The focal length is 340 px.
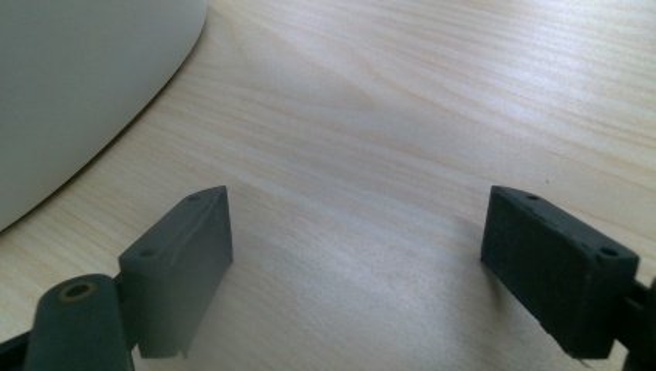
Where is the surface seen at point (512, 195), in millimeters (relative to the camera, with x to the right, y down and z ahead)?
(46, 3, 83)

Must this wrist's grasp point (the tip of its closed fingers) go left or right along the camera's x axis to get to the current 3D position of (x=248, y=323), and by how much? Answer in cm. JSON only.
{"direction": "left", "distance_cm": 3.2}

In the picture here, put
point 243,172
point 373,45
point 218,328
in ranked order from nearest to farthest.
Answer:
point 218,328, point 243,172, point 373,45

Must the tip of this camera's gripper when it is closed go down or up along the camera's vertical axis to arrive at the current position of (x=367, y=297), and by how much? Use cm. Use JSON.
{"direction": "down", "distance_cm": 2.8}

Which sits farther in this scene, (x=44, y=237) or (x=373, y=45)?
(x=373, y=45)

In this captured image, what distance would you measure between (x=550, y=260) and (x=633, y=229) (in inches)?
2.81

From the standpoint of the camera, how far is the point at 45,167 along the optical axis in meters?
0.114

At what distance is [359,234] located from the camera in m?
0.111

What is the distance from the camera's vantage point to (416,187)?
11.9 cm

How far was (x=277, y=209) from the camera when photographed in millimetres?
115

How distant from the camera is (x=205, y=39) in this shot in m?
0.154

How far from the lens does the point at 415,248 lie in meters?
0.109

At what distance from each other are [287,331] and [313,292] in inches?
0.52

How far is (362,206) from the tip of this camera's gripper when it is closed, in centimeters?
0.5

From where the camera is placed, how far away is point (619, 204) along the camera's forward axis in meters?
0.117

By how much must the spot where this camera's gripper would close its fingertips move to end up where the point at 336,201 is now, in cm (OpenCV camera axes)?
(-0.6, -0.1, 0.4)

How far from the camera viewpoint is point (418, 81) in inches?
5.63

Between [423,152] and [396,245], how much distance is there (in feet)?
0.126

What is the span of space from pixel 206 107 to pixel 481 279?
11.9cm

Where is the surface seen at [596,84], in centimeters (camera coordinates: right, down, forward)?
(11.5, -4.3, 14.3)

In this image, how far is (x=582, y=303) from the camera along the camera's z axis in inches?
2.43

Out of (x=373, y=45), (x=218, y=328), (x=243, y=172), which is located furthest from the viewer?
(x=373, y=45)

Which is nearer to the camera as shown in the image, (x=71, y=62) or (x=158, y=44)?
(x=71, y=62)

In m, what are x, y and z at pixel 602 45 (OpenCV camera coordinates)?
(0.127, -0.065, 0.154)

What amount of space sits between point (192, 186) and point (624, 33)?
205 mm

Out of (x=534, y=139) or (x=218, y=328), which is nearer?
(x=218, y=328)

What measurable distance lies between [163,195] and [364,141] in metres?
0.075
